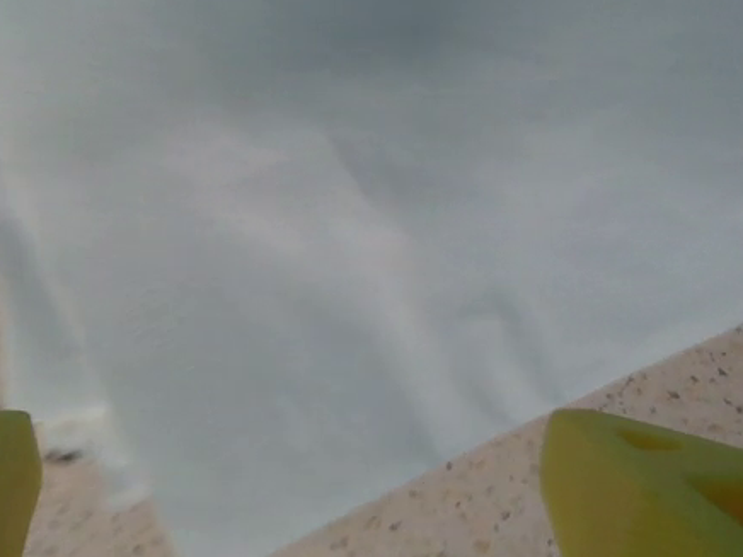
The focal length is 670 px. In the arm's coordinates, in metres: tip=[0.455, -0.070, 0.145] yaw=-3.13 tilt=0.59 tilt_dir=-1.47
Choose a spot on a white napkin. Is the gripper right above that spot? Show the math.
White napkin: at (399, 113)
Where the gripper would land: (305, 369)
Offset right in the image: about 0.027 m
Offset up in the image: about 0.067 m
Image right, in the arm's axes = (cos(yaw), sin(yaw)) = (cos(-3.13), sin(-3.13)) = (-1.000, -0.012)
Image up, in the arm's axes = (-sin(yaw), cos(yaw)) = (0.012, -1.000)
Move = offset right * image right + offset up * image up = 0.027 * (-1.000, -0.012) + 0.067 * (0.012, -1.000) = (-0.026, -0.067) m
New position = tip + move = (0.455, -0.070) + (-0.026, -0.067) = (0.429, -0.137) m
Length of the move = sqrt((-0.026)^2 + (-0.067)^2) = 0.072 m
Lined up (within 0.02 m)? 0.072 >= 0.02, so no
